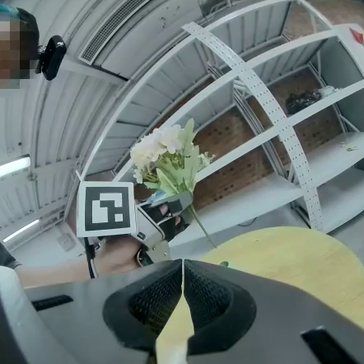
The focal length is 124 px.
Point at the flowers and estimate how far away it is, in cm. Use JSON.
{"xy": [165, 161], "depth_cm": 21.5}
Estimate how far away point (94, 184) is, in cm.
12.7
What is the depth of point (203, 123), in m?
1.180
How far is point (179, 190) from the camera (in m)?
0.237
